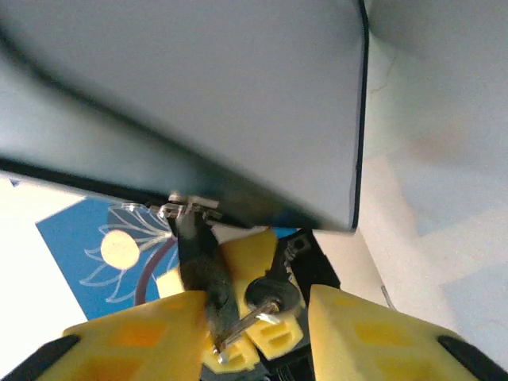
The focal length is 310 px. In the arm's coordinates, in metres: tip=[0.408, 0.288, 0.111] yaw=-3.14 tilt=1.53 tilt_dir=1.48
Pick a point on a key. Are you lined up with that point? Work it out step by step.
Key: at (270, 296)
Where the gripper would land if lowered straight down: (256, 302)
Offset right in the image ≈ 0.011 m
Offset up in the image ≈ -0.015 m
Image right, in the arm's axes = (cos(yaw), sin(yaw)) = (cos(-3.14), sin(-3.14)) = (-1.000, -0.002)
Image up, in the arm's axes = (-sin(yaw), cos(yaw)) = (0.002, -1.000)
Move = offset right * image right + offset up * image up = 0.011 * (-1.000, -0.002) + (-0.015) * (0.002, -1.000) = (-0.011, 0.015) m
Target = tip + move = (0.408, 0.288) + (-0.011, 0.015) = (0.397, 0.303) m
Distance to move = sqrt((-0.011)^2 + 0.015^2) = 0.019 m
Lined up (within 0.02 m)? 0.019 < 0.02, so yes
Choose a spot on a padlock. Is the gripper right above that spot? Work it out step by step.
Padlock: at (205, 278)
Where the gripper would land if lowered straight down: (256, 302)
Offset right in the image ≈ -0.010 m
Offset up in the image ≈ -0.008 m, ignoring height (the point only appears above the landing spot because of the viewpoint)
Image right, in the arm's axes = (cos(yaw), sin(yaw)) = (cos(-3.14), sin(-3.14)) = (-1.000, -0.002)
Image up, in the arm's axes = (-sin(yaw), cos(yaw)) = (0.002, -1.000)
Move = offset right * image right + offset up * image up = -0.010 * (-1.000, -0.002) + (-0.008) * (0.002, -1.000) = (0.010, 0.008) m
Target = tip + move = (0.408, 0.288) + (0.010, 0.008) = (0.418, 0.296) m
Distance to move = sqrt(0.010^2 + 0.008^2) = 0.013 m
Lined up (within 0.02 m)? 0.013 < 0.02, so yes
